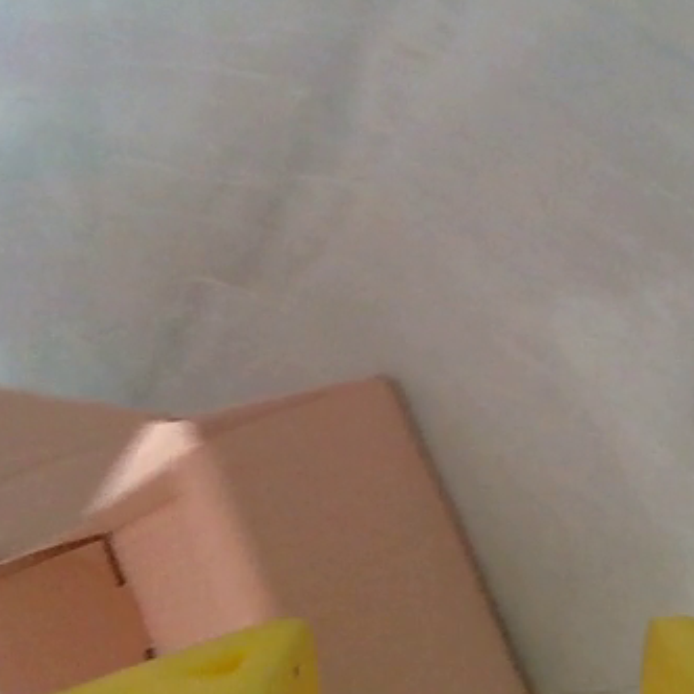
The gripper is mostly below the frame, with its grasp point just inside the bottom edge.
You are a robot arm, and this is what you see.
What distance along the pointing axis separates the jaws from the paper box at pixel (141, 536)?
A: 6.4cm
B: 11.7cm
B
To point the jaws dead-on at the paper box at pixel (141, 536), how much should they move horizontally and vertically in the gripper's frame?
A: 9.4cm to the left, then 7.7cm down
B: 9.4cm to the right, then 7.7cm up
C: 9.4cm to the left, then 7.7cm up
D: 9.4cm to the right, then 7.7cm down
A
